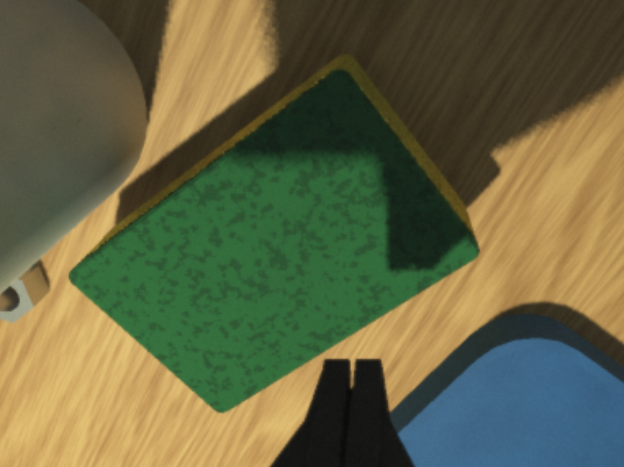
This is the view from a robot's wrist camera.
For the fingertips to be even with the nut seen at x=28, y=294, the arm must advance 63 millimetres.
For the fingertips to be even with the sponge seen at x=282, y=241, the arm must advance 44 millimetres.
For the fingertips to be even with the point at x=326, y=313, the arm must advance 44 millimetres.
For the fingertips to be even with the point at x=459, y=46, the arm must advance 76 millimetres.
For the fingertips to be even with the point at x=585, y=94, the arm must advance 77 millimetres.
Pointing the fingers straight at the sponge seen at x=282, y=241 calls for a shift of 24 millimetres left and 17 millimetres up.
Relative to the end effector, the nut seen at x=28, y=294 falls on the left.
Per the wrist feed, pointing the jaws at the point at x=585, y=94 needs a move up.
